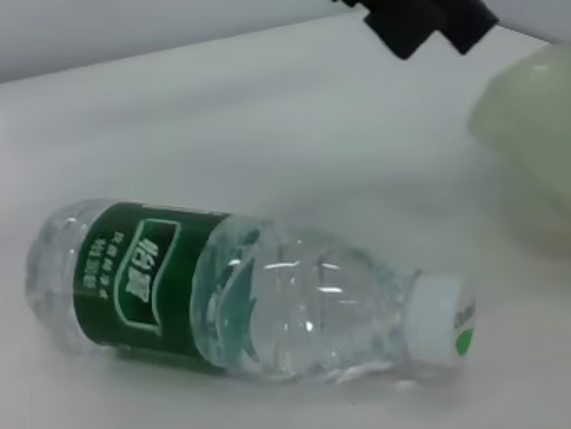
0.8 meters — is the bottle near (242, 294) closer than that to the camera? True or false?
True

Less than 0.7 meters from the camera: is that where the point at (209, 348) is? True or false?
True

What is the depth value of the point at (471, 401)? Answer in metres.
0.370

